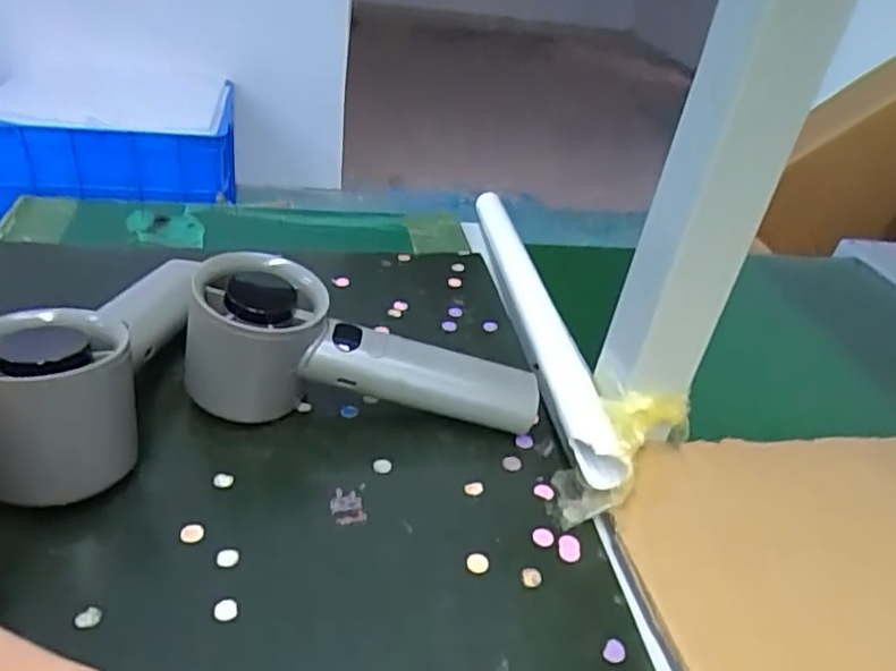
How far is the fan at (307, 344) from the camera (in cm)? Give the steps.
Endpoints: (184, 361), (534, 375)
True span ≈ 15.9 cm
Span in the image = sqrt((534 - 184)^2 + (375 - 361)^2) = 350 px
Focal length ≈ 690 px
Depth = focal length * true span / span in the image = 690 * 15.9 / 350 = 31.3 cm
